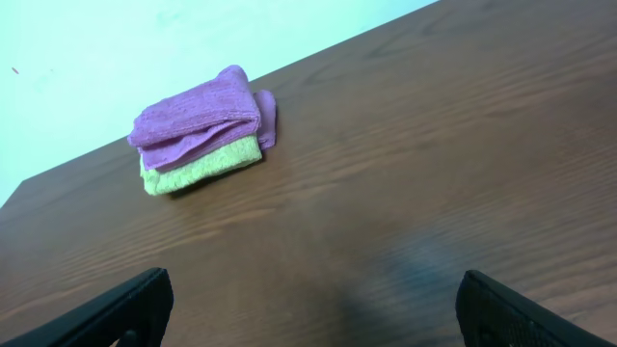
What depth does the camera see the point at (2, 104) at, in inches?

22.6in.

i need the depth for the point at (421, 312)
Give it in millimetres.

211mm.

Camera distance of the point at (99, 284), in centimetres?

33.8cm.

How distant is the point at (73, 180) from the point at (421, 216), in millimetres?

591mm.

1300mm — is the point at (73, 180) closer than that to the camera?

Yes.

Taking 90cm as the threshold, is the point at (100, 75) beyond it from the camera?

No.

